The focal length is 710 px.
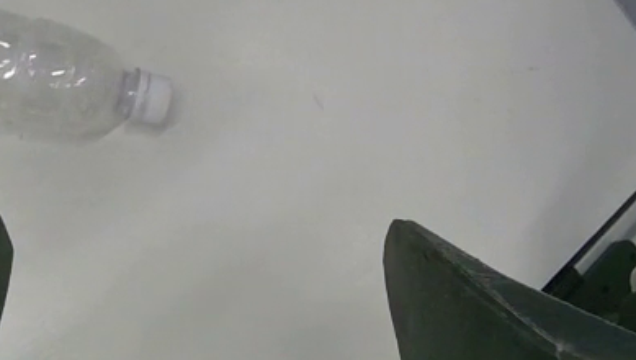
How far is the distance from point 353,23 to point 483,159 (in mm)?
143

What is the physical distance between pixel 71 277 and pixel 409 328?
0.33 m

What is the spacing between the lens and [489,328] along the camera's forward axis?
9.5 cm

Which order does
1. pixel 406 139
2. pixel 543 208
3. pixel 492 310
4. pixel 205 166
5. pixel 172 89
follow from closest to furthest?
1. pixel 492 310
2. pixel 172 89
3. pixel 205 166
4. pixel 406 139
5. pixel 543 208

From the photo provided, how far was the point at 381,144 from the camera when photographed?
1.737ft

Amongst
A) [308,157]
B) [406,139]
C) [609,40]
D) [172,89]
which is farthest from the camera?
[609,40]

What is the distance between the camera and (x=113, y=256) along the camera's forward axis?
0.43 metres

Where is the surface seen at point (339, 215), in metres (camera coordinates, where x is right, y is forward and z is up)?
(0.013, 0.504, -0.024)

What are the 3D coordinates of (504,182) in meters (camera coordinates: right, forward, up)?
(0.140, 0.569, -0.001)

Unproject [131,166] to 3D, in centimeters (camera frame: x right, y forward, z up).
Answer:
(-12.1, 44.8, 0.9)

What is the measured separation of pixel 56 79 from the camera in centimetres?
39.2

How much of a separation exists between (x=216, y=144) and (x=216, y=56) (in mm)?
64

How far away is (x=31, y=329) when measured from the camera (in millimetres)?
404

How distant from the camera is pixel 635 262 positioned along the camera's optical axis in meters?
0.59

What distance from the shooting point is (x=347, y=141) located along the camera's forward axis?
0.52m

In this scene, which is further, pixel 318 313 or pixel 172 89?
pixel 318 313

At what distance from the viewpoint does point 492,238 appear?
1.815 feet

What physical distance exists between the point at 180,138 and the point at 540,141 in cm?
29.3

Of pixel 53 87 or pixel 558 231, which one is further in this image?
pixel 558 231

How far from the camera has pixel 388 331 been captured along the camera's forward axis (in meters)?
0.50

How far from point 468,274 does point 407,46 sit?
464 mm

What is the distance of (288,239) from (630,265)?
280mm

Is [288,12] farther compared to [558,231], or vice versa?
[558,231]
